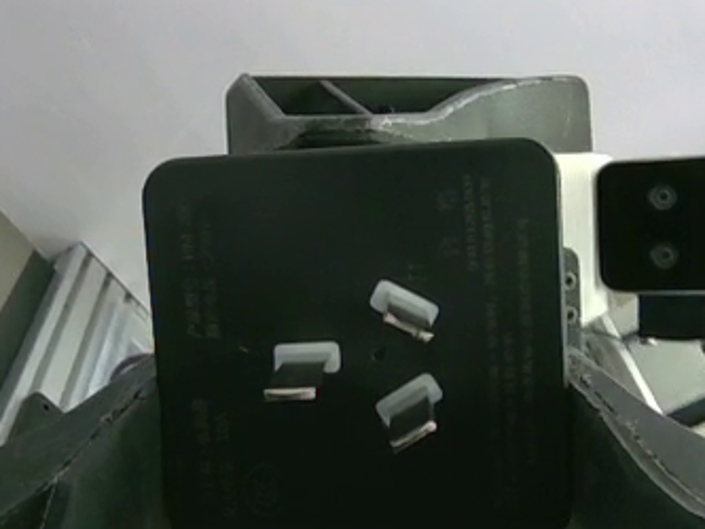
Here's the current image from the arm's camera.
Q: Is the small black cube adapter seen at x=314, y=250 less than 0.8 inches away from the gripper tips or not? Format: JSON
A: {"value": false}
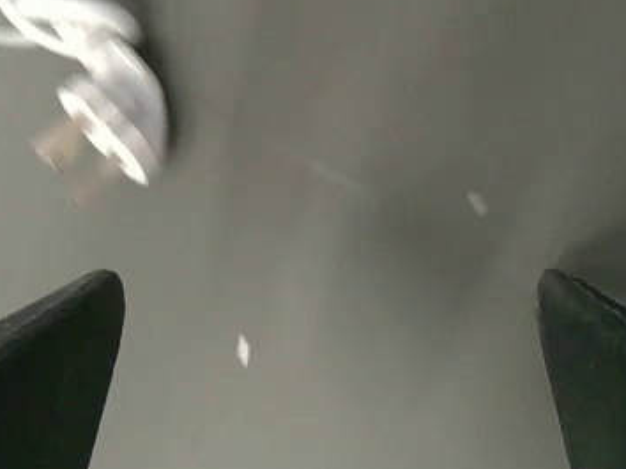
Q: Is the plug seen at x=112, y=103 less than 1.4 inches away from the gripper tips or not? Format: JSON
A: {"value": false}
